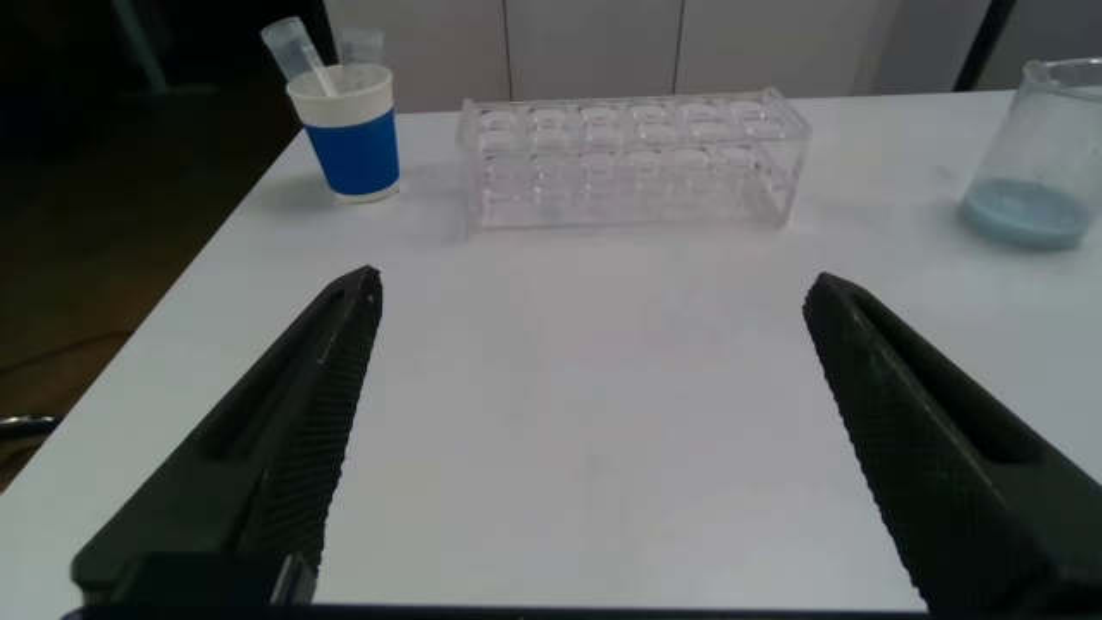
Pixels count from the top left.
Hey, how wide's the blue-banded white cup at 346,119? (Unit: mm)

About 64 mm across.

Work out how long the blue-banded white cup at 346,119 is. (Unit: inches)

It's about 4.1 in long.

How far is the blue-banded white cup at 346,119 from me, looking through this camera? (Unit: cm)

About 40.6 cm.

